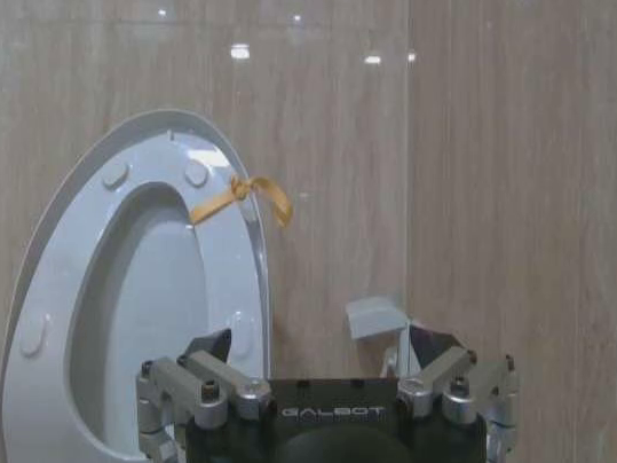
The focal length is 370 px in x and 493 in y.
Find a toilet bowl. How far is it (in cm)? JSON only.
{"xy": [123, 282], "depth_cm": 60.0}
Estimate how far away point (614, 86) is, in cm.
27.5
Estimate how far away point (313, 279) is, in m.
0.830
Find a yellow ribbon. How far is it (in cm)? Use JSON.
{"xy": [239, 190], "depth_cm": 57.1}
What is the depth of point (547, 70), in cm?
35.5
